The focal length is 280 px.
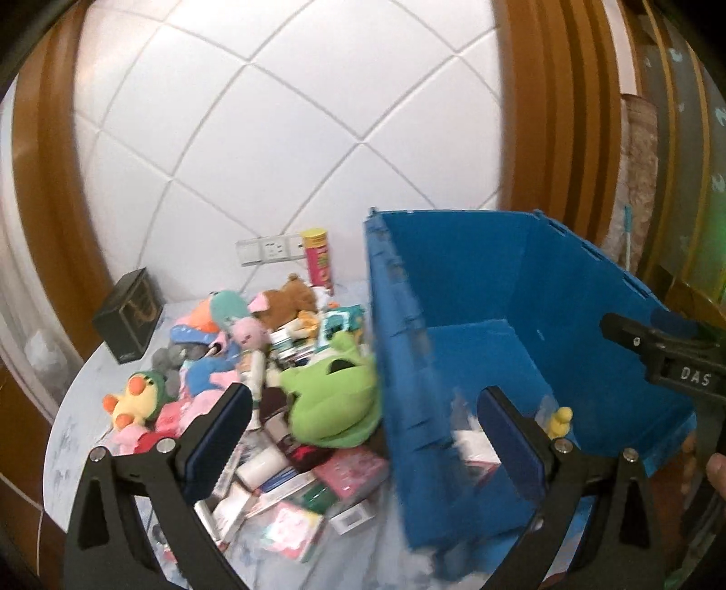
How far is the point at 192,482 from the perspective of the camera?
58 mm

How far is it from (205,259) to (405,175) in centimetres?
69.7

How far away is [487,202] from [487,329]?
43.5cm

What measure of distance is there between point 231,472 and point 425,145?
89.3 cm

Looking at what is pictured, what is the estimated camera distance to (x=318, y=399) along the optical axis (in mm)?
342

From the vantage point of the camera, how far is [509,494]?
1.082 ft

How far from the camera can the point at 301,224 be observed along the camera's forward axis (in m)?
0.805

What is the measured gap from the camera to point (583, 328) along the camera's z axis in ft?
1.301

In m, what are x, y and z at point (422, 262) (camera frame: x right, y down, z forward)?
(0.133, -0.100, 0.599)

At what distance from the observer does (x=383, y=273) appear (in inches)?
12.92

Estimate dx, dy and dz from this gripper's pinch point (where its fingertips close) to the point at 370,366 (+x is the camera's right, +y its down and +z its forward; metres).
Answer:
(0.012, 0.044, 0.241)

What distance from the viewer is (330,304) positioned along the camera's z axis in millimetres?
705

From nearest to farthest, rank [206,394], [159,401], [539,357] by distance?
[206,394] → [159,401] → [539,357]

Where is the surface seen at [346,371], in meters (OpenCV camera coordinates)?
(-0.020, 0.082, 0.351)

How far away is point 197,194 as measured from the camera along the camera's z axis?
2.298ft

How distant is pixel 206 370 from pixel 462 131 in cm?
89.0

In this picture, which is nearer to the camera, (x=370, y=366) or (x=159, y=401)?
(x=370, y=366)

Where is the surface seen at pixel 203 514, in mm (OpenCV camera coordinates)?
(-232, 303, 274)

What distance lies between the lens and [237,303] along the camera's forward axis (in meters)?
0.582

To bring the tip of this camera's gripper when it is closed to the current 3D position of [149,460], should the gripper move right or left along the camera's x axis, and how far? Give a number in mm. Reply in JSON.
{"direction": "left", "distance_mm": 63}

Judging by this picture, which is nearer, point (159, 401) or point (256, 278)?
point (159, 401)

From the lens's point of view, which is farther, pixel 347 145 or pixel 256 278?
pixel 256 278

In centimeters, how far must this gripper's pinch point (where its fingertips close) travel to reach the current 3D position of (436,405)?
6.6

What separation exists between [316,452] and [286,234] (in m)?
0.653

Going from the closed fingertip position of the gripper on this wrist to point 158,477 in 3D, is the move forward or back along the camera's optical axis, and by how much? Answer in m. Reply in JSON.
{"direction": "back", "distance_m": 0.080}

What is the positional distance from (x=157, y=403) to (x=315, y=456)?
0.380m

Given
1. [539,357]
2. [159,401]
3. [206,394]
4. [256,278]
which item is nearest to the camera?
[206,394]
